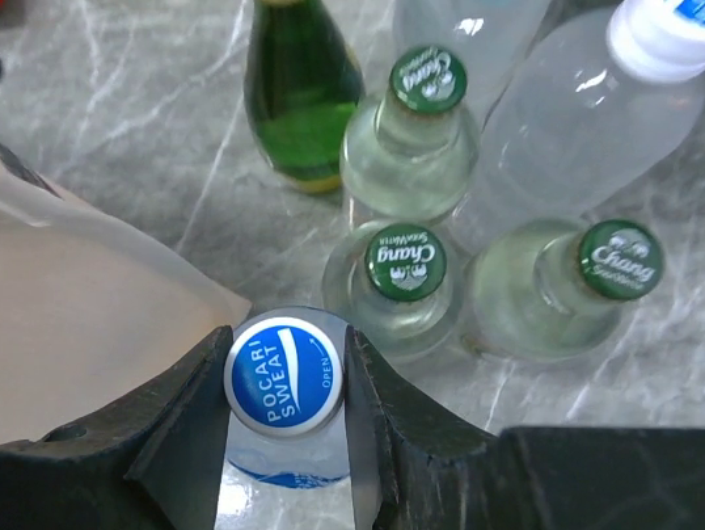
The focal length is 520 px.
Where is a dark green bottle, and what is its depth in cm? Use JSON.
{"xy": [299, 91], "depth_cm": 23.7}
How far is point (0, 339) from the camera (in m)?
0.140
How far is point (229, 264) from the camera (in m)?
0.350
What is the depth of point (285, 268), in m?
0.346
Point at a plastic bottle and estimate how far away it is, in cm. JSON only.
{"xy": [676, 5], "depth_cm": 13.4}
